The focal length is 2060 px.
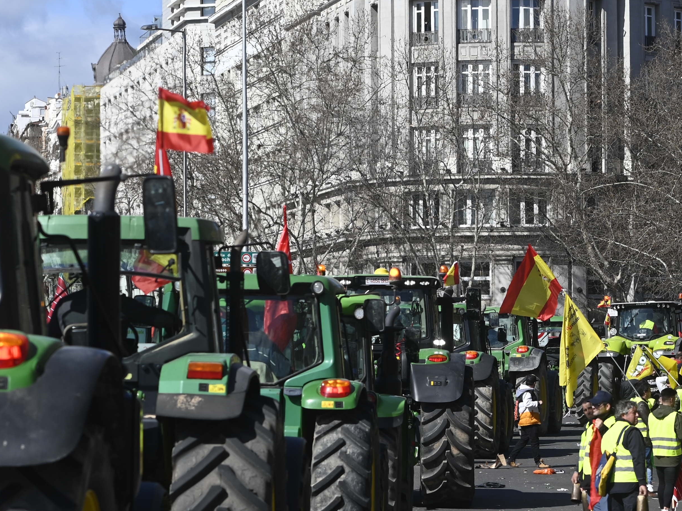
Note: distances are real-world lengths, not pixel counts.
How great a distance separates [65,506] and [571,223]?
2389 inches

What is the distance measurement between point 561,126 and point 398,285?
4362 centimetres

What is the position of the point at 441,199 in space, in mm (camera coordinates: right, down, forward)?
(3476, -1929, 71294)

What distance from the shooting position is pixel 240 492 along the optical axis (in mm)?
11693

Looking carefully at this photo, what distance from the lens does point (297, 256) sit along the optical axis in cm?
6120

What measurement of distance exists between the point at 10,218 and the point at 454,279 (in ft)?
86.0

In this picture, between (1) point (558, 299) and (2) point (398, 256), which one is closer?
(1) point (558, 299)

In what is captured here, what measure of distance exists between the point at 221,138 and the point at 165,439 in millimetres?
56128

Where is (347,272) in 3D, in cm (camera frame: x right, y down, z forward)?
(25, 60, 7272)

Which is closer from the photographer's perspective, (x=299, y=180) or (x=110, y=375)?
(x=110, y=375)

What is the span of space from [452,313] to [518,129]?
41071mm

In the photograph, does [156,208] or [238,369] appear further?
[238,369]

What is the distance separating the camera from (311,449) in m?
15.8

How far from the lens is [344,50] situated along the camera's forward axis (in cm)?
7321

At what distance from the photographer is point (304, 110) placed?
2633 inches

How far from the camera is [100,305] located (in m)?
9.21

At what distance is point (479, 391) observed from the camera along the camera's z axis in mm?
34103

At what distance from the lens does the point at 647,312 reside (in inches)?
1775

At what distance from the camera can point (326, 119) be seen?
2507 inches

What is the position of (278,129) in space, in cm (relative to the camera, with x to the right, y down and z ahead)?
(-203, -409, 6697)

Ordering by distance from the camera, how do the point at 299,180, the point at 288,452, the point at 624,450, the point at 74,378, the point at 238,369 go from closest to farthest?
the point at 74,378
the point at 238,369
the point at 288,452
the point at 624,450
the point at 299,180

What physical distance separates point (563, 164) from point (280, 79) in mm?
10422

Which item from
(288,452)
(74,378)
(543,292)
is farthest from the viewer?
(543,292)
